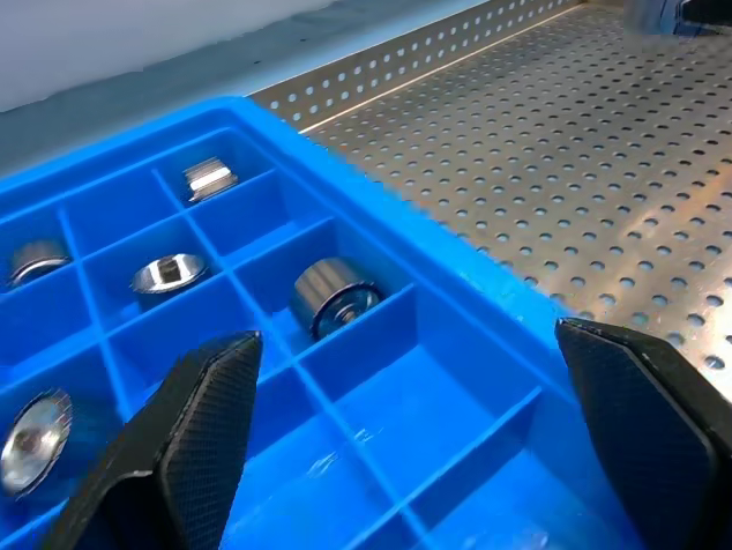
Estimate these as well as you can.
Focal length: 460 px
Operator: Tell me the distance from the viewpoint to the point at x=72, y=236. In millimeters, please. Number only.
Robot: 203
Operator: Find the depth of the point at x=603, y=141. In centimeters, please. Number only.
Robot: 27.4
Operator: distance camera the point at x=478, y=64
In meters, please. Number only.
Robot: 0.373
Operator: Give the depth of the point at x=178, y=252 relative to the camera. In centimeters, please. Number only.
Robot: 21.2
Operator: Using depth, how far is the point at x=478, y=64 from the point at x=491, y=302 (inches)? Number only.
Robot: 12.2
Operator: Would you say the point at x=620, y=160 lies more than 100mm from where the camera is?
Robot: yes
